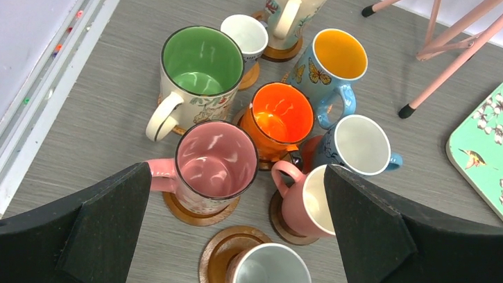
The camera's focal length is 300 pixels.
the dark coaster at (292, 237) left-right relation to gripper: right
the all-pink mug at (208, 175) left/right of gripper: left
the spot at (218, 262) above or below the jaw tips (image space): below
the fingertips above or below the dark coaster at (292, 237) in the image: above
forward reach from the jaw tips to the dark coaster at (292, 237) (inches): 3.0
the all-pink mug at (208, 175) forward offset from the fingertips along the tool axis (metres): 0.140
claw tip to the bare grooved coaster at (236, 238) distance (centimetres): 27.5
